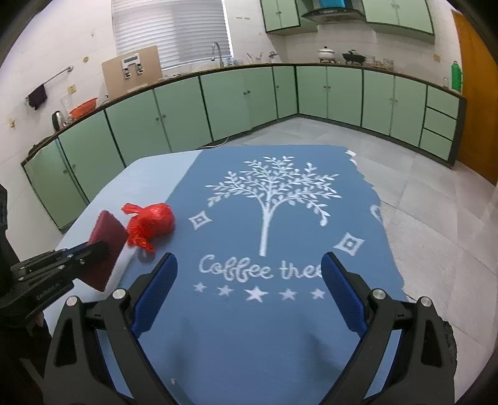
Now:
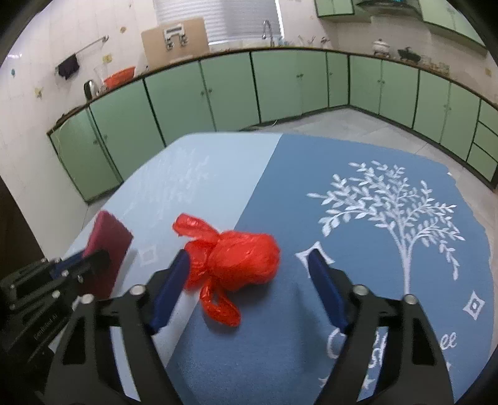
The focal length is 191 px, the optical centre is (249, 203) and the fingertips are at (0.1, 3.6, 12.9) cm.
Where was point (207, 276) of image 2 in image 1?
[138, 233]
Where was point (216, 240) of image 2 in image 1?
[141, 210]
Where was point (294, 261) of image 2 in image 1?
[187, 222]
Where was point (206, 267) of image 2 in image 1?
[136, 226]
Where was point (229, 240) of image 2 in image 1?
[145, 207]
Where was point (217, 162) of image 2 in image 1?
[155, 175]
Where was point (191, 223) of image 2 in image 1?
[131, 207]
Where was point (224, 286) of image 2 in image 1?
[145, 235]
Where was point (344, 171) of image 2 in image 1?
[238, 167]
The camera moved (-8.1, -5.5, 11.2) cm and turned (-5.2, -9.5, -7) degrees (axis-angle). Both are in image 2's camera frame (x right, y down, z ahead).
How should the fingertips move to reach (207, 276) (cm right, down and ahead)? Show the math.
In image 1: (138, 233)
Lens distortion: large, but it mostly cancels out here
Without the rotation = (138, 233) rotated by (5.2, 9.5, 7) degrees = (176, 203)
Disparity in y = 203 - 276 = -73 px
Pixels from centre = 203 - 203 = 0 px
Depth = (focal length · move down - pixels from centre · move ahead) / disparity = (191 · (-5.5) - 0 · 11.2) / (-73) = (-1050.5 - 0) / (-73) = -1050.5 / (-73) = 14.4 cm
Right of the camera ≈ -3.4 cm
Down from the camera ≈ 5.9 cm
Offset = (right, down, depth) - fingertips = (-3.4, 5.9, 14.4) - (0.1, 3.6, 12.9) = (-3.5, 2.3, 1.5) cm
Is that point where the fingertips would close? no
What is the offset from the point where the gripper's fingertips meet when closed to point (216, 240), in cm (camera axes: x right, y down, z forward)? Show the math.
In image 1: (141, 210)
Lens distortion: large, but it mostly cancels out here
Without the rotation = (141, 210) rotated by (5.2, 9.5, 7) degrees = (180, 182)
Disparity in y = 182 - 240 = -58 px
Pixels from centre = 182 - 203 = -21 px
Depth = (focal length · move down - pixels from centre · move ahead) / disparity = (191 · (-5.5) - (-21) · 11.2) / (-58) = (-1050.5 - (-235.2)) / (-58) = -815.3 / (-58) = 14.1 cm
Right of the camera ≈ -2.6 cm
Down from the camera ≈ 2.7 cm
Offset = (right, down, depth) - fingertips = (-2.6, 2.7, 14.1) - (0.1, 3.6, 12.9) = (-2.7, -0.9, 1.2) cm
Is that point where the fingertips would close? maybe
